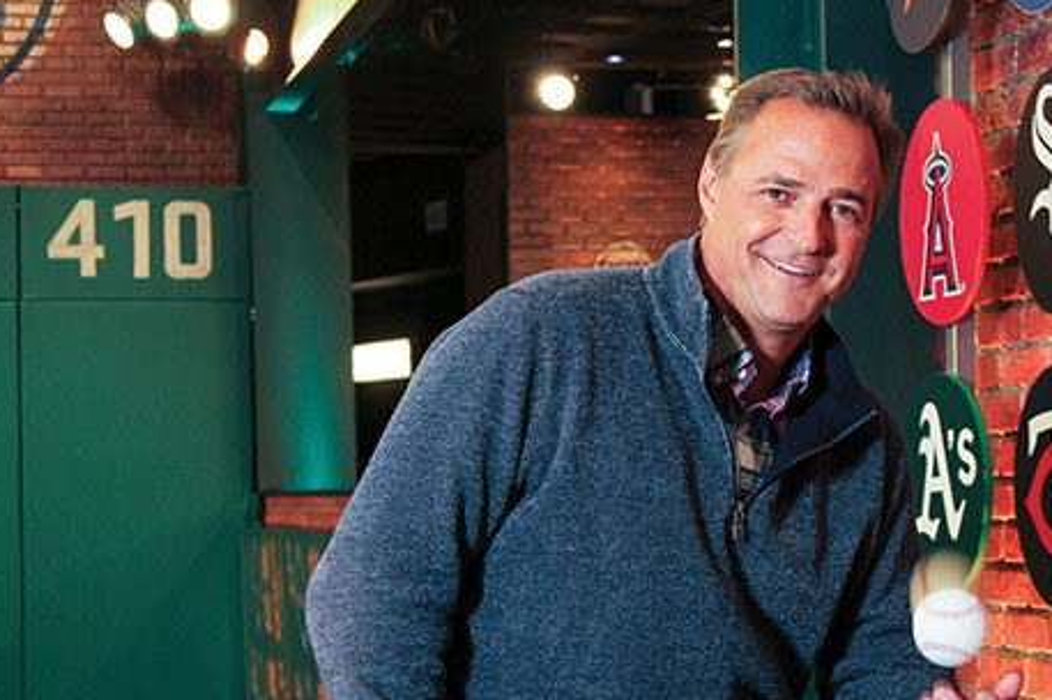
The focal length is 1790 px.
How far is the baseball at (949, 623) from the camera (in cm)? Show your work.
Endpoints: (950, 587), (950, 669)
True size: about 9.7 cm
Size in pixels = 669 - 587 = 82 px
Depth = focal length * true size / size in pixels = 1790 * 9.7 / 82 = 211.7 cm
